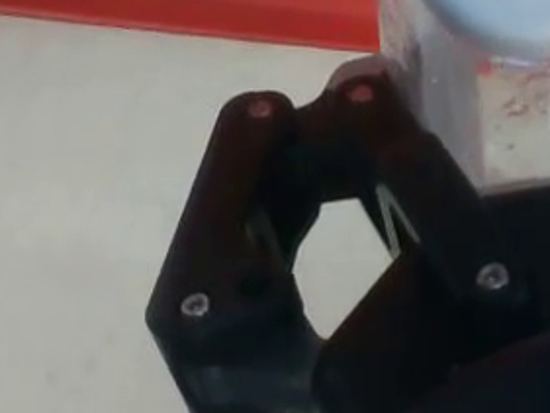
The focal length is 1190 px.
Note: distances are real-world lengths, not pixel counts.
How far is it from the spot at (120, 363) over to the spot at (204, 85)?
My estimate is 14.0 cm.
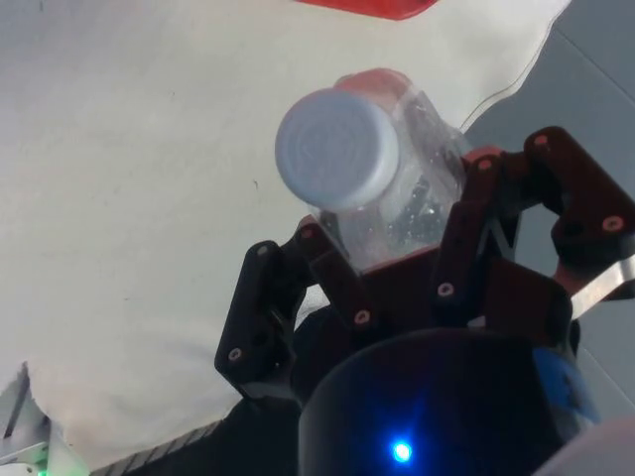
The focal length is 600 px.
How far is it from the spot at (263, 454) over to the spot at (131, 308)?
My estimate is 55.8 cm.
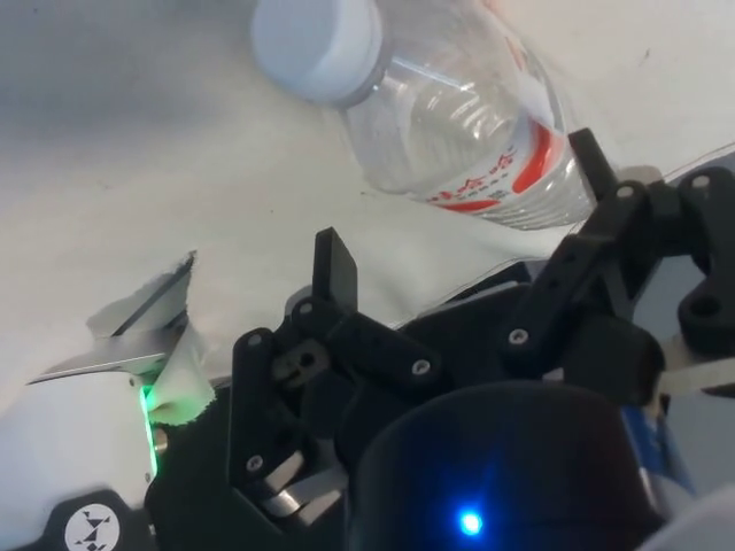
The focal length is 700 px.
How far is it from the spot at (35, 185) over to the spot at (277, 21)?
My estimate is 14.7 cm.
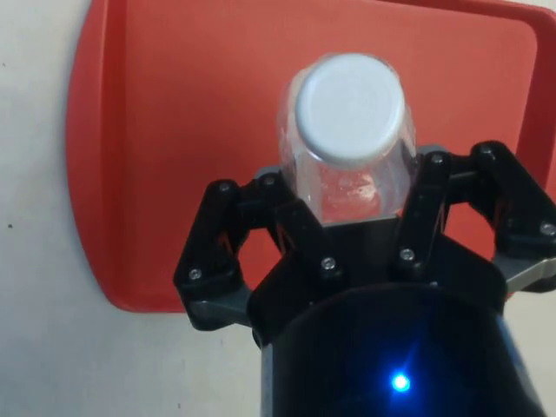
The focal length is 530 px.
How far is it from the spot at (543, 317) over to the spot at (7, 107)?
My estimate is 49.4 cm.
